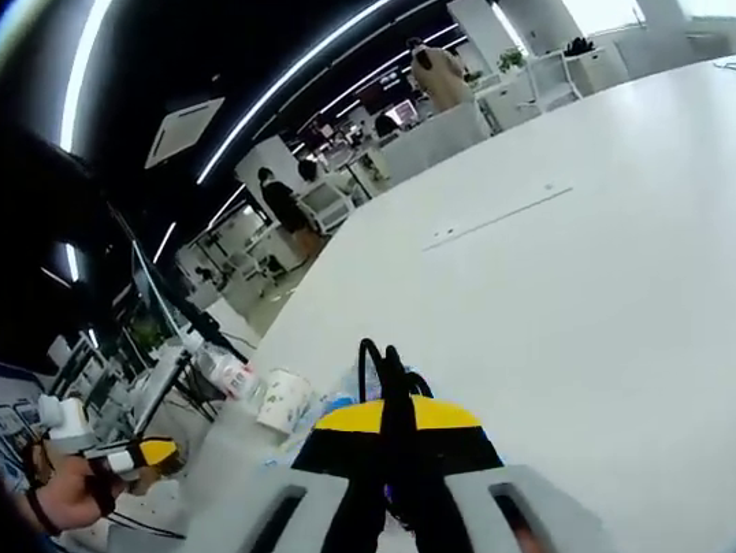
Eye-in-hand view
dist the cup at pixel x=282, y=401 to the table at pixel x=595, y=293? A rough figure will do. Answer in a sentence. The estimated distance from the table at pixel x=595, y=293 to the cup at pixel x=282, y=401 is 373 millimetres.
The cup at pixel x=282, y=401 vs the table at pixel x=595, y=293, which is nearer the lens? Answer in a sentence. Of the cup at pixel x=282, y=401 and the table at pixel x=595, y=293, nearest the camera position is the table.
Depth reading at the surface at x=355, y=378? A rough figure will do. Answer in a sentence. The range from the camera to the surface at x=355, y=378 is 337 millimetres.
